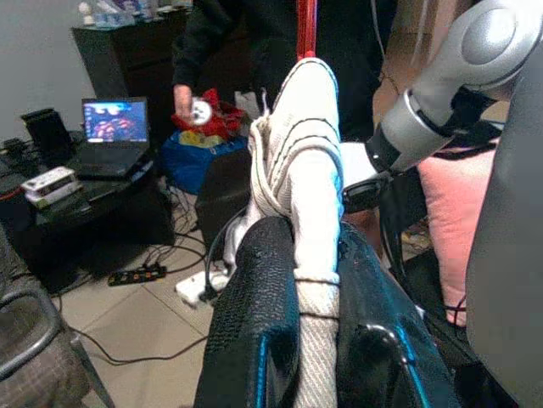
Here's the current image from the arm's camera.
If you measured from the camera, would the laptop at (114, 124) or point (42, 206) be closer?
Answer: point (42, 206)
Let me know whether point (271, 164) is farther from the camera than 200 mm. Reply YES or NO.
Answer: NO
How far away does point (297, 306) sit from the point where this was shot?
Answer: 6.1 cm
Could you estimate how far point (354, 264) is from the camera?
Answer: 7.2 cm
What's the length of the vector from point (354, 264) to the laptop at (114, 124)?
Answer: 149.5 cm
